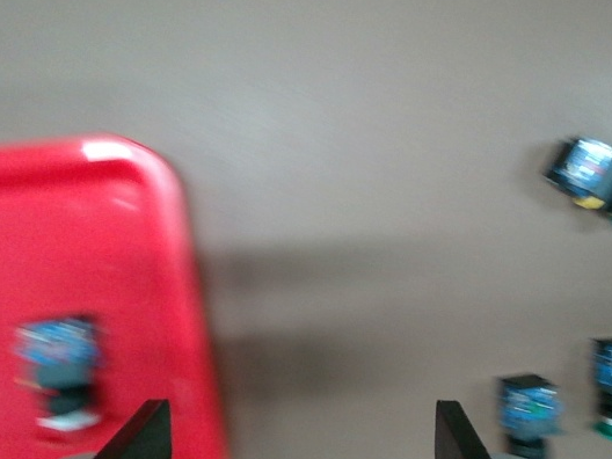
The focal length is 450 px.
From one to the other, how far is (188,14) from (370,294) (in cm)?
22.8

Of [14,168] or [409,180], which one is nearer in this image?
[14,168]

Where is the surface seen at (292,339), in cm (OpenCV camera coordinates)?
(-0.9, 7.9, 32.3)

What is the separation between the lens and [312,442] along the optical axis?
330 mm

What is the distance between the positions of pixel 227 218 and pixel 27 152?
0.123 meters

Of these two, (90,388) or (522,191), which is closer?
(90,388)

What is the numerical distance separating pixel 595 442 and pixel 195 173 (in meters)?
0.390

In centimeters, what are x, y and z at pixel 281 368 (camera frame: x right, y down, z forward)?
(-1.8, 10.0, 32.4)

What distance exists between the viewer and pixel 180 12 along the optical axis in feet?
0.983

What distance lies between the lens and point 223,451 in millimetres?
323

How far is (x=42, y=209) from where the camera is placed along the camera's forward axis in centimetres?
29.8

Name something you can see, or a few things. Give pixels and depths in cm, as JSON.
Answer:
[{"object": "red button", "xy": [527, 413], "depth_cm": 32.1}, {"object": "red tray", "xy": [108, 259], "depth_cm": 30.4}]

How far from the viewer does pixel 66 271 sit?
0.302 meters

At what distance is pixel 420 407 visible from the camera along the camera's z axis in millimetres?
339

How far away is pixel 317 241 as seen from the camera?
1.052ft

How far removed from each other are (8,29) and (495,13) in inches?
12.82

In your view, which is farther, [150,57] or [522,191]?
[522,191]

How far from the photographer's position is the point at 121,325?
0.308 meters
